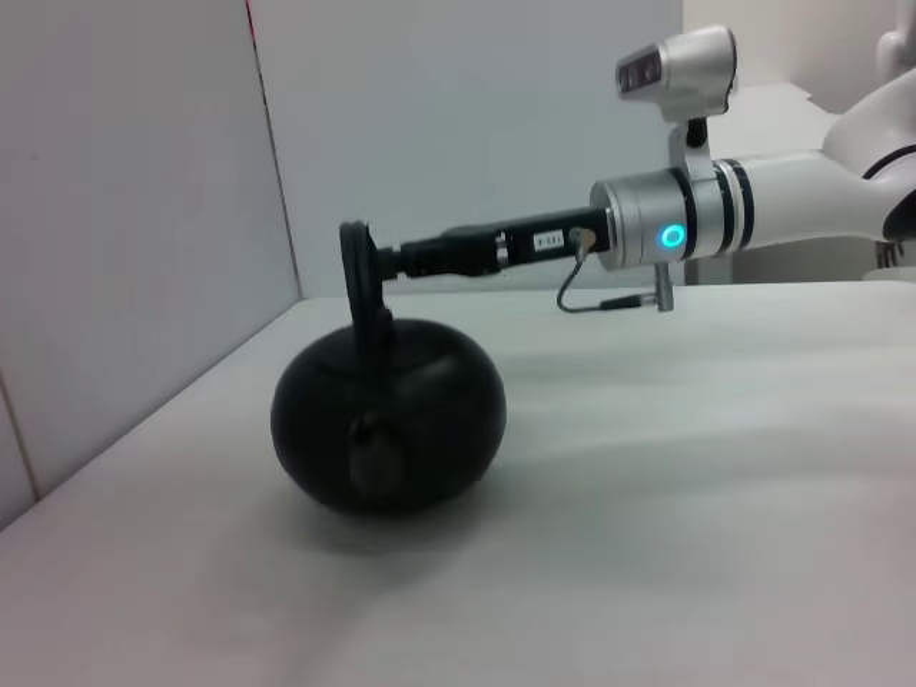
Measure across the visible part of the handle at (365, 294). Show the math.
Actual size ~ 1.9 cm
Edges: (347, 298), (383, 292)
Size in the image = sqrt((383 - 347)**2 + (298 - 292)**2) = 36 px
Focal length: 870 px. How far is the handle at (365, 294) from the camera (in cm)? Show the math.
Distance = focal length * actual size / size in the image = 870 * 1.9 / 36 = 45.9 cm
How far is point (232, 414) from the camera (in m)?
0.67
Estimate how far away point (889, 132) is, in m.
0.47
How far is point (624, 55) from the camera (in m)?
0.77
